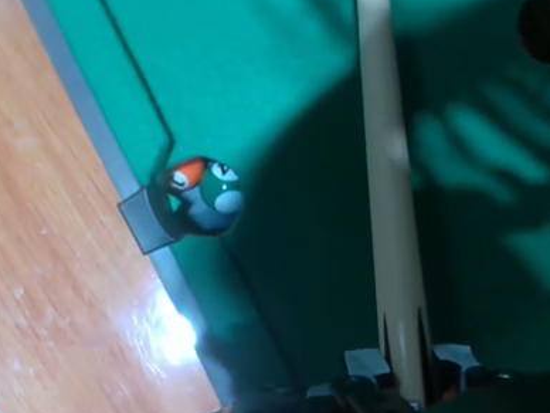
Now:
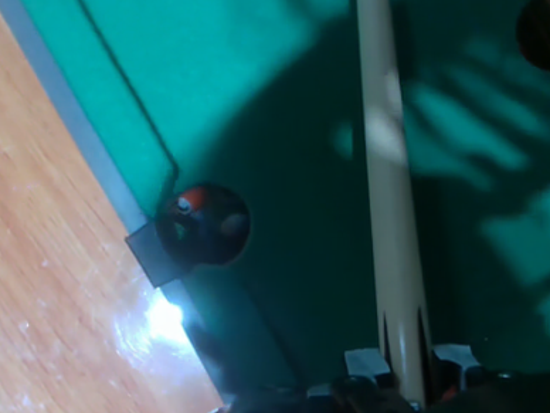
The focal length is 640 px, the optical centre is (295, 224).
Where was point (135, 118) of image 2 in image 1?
[134, 88]
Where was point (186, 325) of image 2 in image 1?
[172, 293]
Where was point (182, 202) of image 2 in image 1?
[178, 176]
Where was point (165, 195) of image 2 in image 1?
[159, 165]
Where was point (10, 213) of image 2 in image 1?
[12, 181]
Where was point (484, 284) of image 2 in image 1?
[472, 272]
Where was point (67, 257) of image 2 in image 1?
[65, 227]
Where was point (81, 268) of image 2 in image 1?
[78, 239]
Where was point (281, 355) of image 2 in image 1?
[264, 329]
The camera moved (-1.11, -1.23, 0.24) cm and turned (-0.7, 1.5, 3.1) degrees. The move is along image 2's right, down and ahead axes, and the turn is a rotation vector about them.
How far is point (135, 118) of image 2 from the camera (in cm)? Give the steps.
Match in image 1: (134, 88)
Lens distortion: small
Without the rotation = (134, 88) rotated by (0.7, -1.5, -3.1) degrees = (108, 88)
Shift in y = 88 - 118 = -30 px
Pixels from centre = 88 - 224 = -136 px
Depth = (focal length * move down - pixels from centre * move ahead) / shift = (640 * (-1.23) - (-136) * 0.24) / (-30) = (-787.2 - (-32.64)) / (-30) = -754.56 / (-30) = 25.2 cm
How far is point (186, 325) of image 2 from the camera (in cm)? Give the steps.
Match in image 1: (172, 293)
Lens distortion: small
Without the rotation = (172, 293) rotated by (0.7, -1.5, -3.1) degrees = (158, 292)
Shift in y = 292 - 325 = -33 px
Pixels from centre = 292 - 224 = 68 px
Depth = (focal length * move down - pixels from centre * move ahead) / shift = (640 * (-1.23) - 68 * 0.24) / (-33) = (-787.2 - 16.32) / (-33) = -803.52 / (-33) = 24.3 cm
